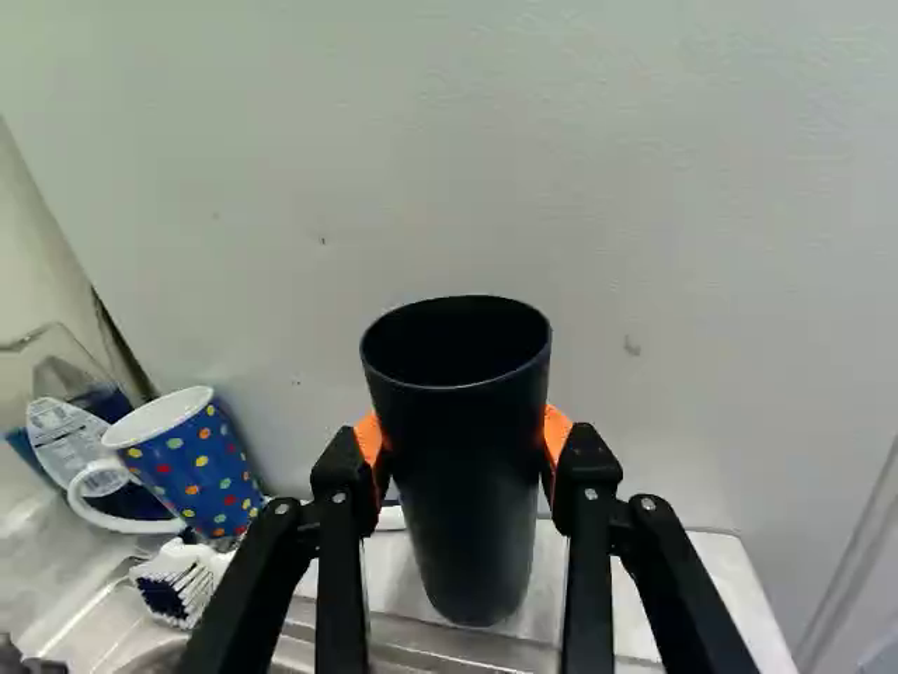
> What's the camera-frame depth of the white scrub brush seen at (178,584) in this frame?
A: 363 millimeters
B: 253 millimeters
B
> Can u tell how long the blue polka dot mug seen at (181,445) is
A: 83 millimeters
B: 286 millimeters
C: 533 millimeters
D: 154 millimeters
D
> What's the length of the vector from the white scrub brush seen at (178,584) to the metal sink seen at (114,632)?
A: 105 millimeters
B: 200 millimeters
A
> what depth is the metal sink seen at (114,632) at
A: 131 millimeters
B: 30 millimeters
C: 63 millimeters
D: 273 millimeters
D
